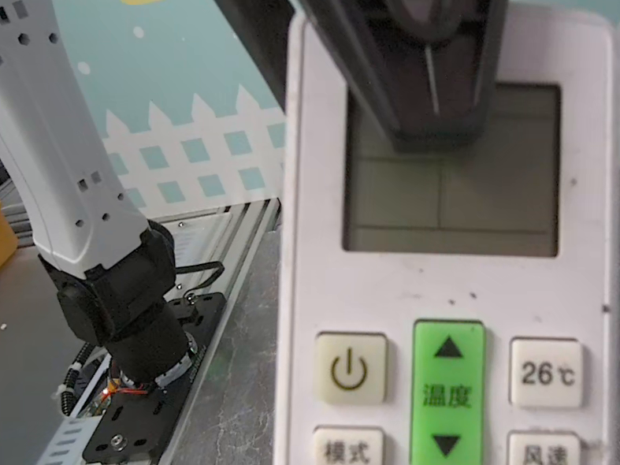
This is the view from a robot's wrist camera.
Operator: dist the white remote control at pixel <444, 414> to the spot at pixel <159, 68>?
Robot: 724 millimeters
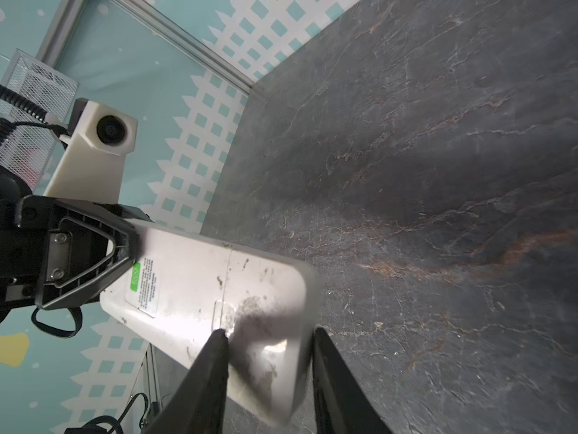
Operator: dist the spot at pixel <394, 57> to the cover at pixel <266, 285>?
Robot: 277 millimeters
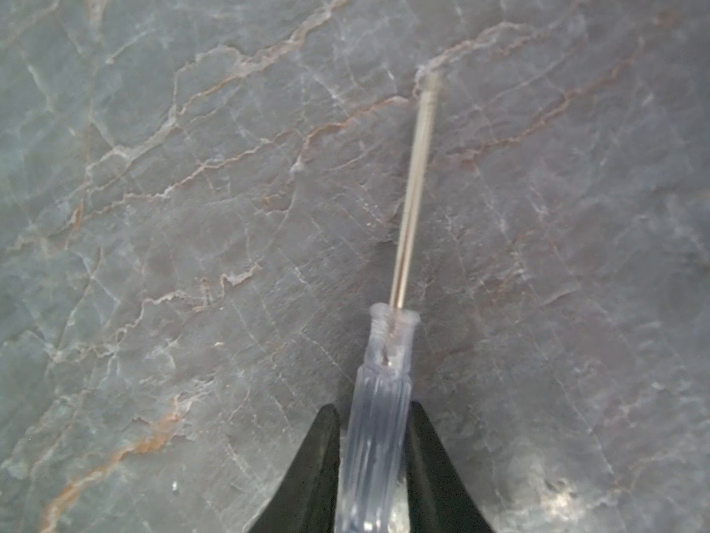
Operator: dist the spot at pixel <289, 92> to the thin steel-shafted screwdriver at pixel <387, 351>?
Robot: 92 millimeters
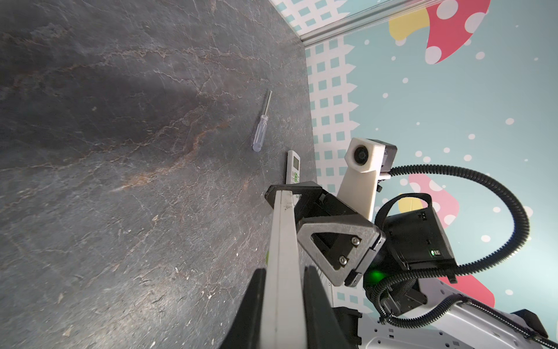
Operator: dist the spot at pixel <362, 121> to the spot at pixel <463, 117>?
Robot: 268 millimeters
